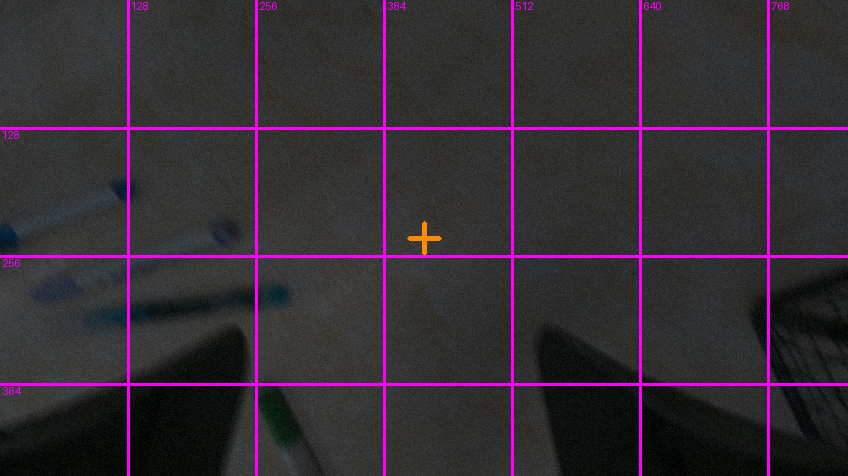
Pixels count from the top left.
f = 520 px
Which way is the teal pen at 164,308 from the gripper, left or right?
Left
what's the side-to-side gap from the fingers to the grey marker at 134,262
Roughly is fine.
Left: 14cm
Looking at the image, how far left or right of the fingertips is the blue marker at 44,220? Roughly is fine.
Left: 20cm
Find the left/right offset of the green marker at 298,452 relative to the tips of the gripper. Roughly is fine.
Left: 5cm
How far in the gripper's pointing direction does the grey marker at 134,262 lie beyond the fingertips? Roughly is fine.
10cm
